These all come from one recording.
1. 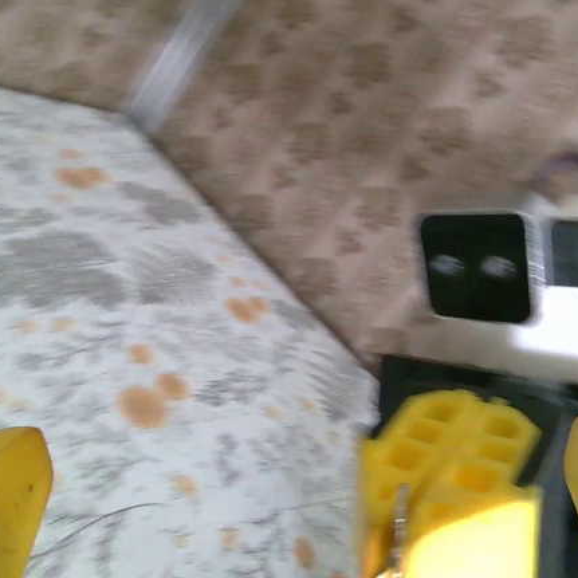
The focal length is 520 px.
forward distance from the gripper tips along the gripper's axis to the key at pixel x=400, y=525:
1.3 centimetres
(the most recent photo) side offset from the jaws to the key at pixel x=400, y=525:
right 2.2 centimetres
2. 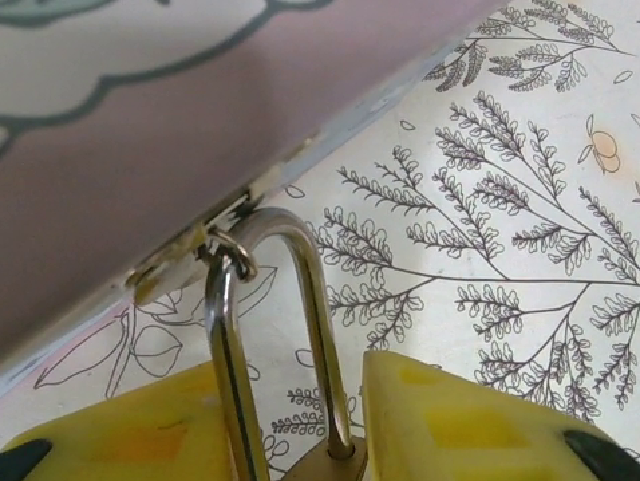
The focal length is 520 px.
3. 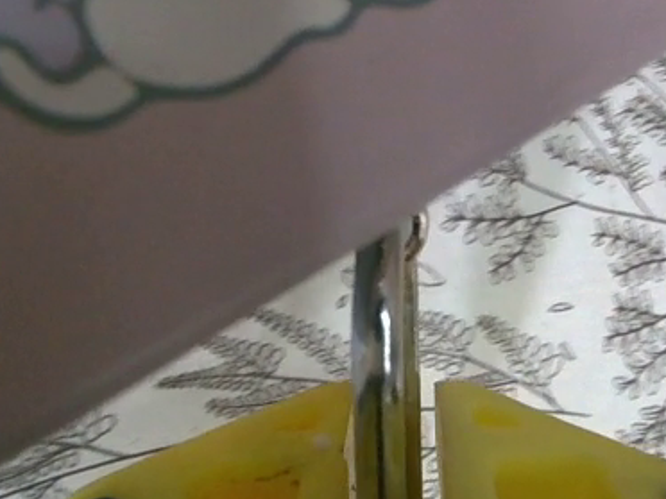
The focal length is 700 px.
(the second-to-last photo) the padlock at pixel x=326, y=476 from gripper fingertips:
2.6 centimetres
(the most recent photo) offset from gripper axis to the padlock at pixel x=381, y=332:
left 0.2 centimetres; up 2.2 centimetres
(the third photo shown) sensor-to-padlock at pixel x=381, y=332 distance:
7.6 centimetres
